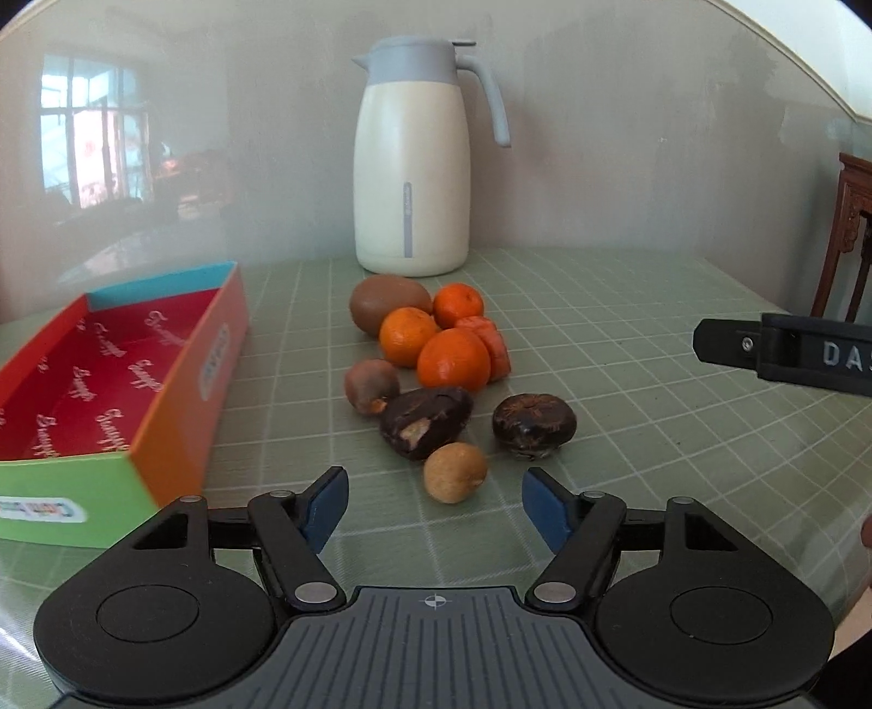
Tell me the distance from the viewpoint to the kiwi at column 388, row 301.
10.9 in
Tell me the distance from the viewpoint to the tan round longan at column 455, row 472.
6.3 in
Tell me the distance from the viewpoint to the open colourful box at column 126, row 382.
9.5 in
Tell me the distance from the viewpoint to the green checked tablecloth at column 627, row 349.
11.6 in
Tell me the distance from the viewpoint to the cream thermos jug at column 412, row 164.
14.1 in
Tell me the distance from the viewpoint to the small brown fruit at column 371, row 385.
8.3 in
